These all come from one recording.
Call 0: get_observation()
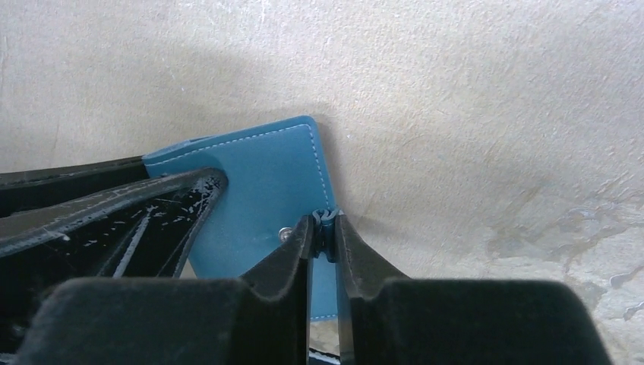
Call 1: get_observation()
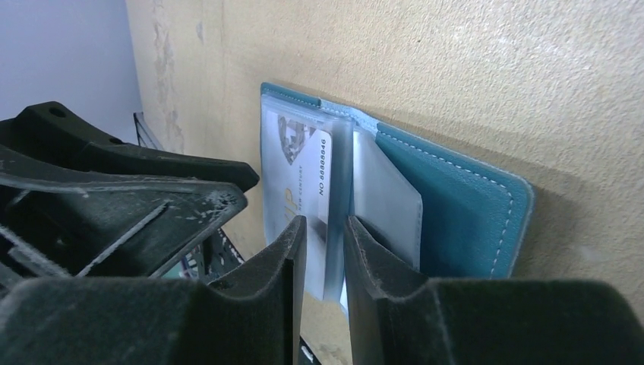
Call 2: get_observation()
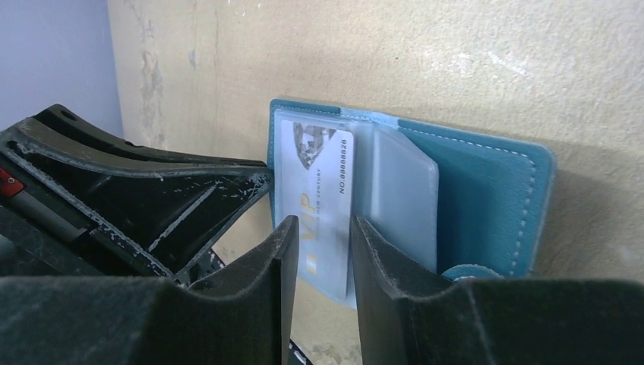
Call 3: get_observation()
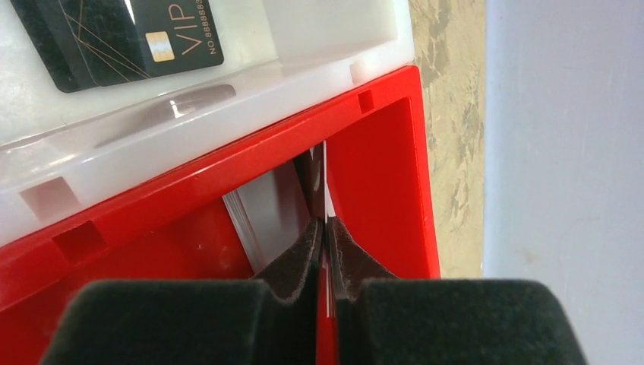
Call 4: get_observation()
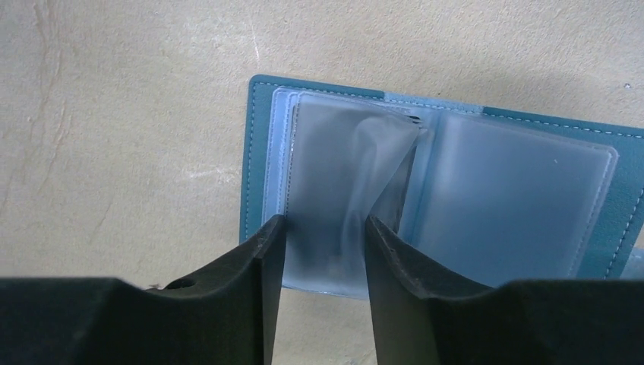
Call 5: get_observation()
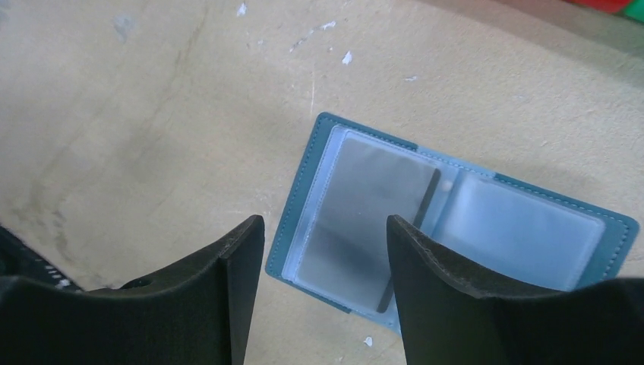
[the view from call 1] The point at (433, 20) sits 10.2 cm from the camera.
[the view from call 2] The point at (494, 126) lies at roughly 10.9 cm from the camera.
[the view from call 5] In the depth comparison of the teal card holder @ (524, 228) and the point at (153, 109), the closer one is the teal card holder @ (524, 228).
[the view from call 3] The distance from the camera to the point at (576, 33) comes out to 31.1 cm.
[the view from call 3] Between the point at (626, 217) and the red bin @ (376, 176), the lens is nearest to the red bin @ (376, 176).
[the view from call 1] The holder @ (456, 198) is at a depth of 10.3 cm.
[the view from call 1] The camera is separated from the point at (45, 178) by 13.3 cm.
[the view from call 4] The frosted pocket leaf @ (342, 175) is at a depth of 14.9 cm.
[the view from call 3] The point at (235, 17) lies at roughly 15.4 cm from the camera.
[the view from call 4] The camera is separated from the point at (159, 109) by 14.9 cm.
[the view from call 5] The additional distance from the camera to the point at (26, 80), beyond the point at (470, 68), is 6.3 cm.
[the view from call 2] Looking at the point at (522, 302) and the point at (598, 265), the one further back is the point at (598, 265).
